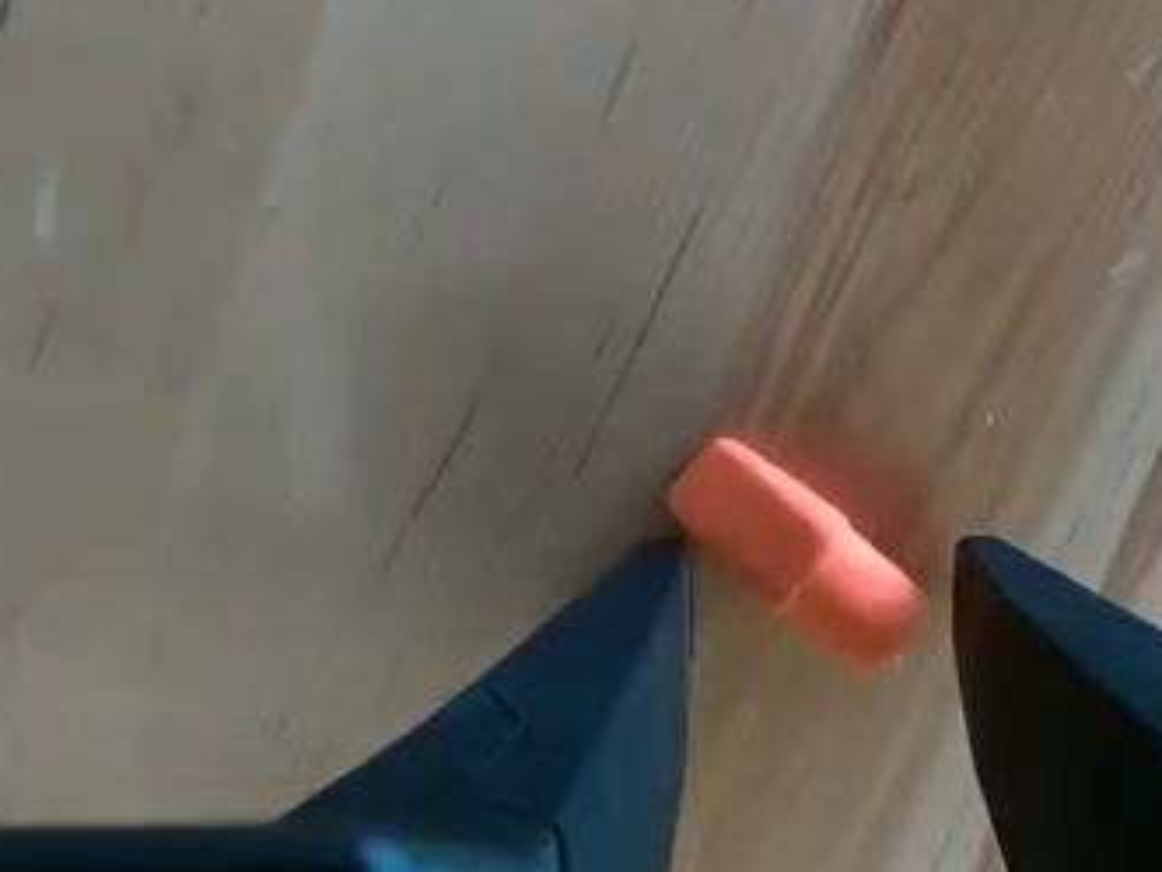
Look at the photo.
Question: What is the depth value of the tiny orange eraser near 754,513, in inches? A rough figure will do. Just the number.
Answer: 4

